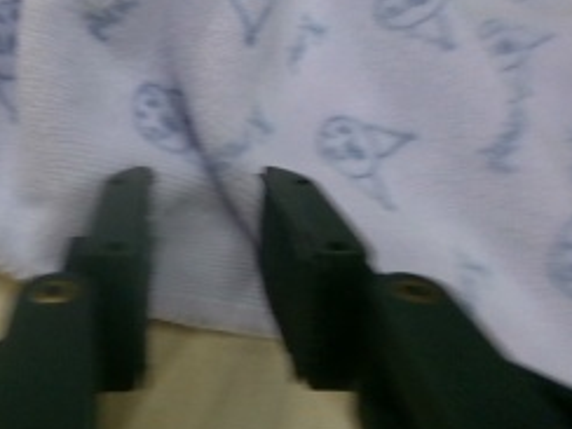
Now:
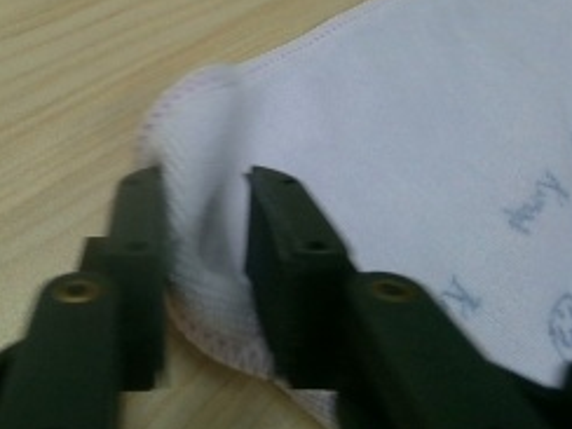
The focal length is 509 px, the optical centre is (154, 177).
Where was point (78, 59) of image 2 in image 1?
out of view
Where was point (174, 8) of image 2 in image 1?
out of view
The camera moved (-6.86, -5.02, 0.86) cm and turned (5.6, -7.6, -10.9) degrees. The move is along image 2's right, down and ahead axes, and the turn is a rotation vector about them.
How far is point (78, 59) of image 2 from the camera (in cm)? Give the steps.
In image 1: out of view, so can't triangulate
Depth: about 13.9 cm
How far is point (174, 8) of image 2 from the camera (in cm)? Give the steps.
In image 1: out of view, so can't triangulate
Depth: about 15.8 cm
